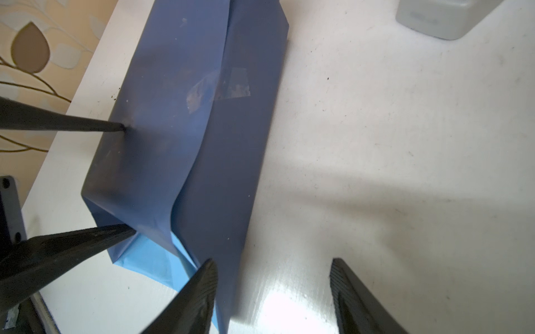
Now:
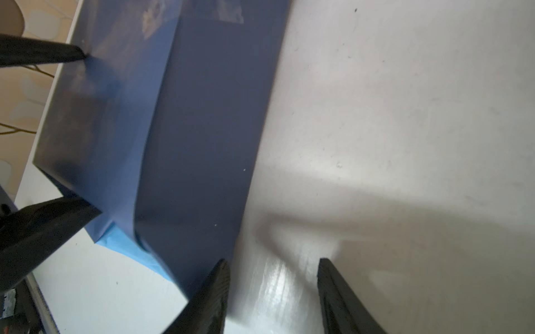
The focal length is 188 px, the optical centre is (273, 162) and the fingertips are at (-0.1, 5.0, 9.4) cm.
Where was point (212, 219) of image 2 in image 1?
[225, 232]
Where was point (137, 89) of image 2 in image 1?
[180, 143]
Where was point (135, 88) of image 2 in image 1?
[179, 142]
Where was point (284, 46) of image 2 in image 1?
[278, 99]
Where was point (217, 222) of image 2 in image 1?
[229, 236]
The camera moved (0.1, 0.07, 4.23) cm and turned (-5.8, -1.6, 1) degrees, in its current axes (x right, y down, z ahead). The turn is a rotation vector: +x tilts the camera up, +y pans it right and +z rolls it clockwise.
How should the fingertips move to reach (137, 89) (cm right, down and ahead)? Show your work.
Same point in image 1: (180, 143)
Lens distortion: small
Corrected for the turn = (180, 143) rotated by (5.8, 1.6, -1) degrees = (185, 125)
Parallax in x = 185 - 137 = 48 px
Pixels from centre = 185 - 273 = -88 px
Depth = (focal length · move right - pixels from centre · move ahead) / parallax = (188 · 0.1 - (-88) · 4.23) / 48 = (18.8 - (-372.24)) / 48 = 391.04 / 48 = 8.1 cm
Right of the camera ≈ -6.0 cm
Down from the camera ≈ -3.0 cm
From the fingertips = (right, down, depth) - fingertips = (-6.0, -3.0, 8.1) - (-0.1, 5.0, 9.4) = (-5.9, -8.0, -1.3) cm
Would the fingertips close on that exact spot? no
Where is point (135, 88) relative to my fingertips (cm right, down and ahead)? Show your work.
Same point in image 1: (179, 142)
Lens distortion: small
Corrected for the turn = (179, 142) rotated by (5.8, 1.6, -1) degrees = (184, 124)
Parallax in x = 184 - 135 = 49 px
Pixels from centre = 184 - 273 = -89 px
Depth = (focal length · move right - pixels from centre · move ahead) / parallax = (188 · 0.1 - (-89) · 4.23) / 49 = (18.8 - (-376.47)) / 49 = 395.27 / 49 = 8.1 cm
Right of the camera ≈ -6.0 cm
Down from the camera ≈ -3.0 cm
From the fingertips = (right, down, depth) - fingertips = (-6.0, -3.0, 8.1) - (-0.1, 5.0, 9.4) = (-5.9, -8.0, -1.3) cm
Would the fingertips close on that exact spot? no
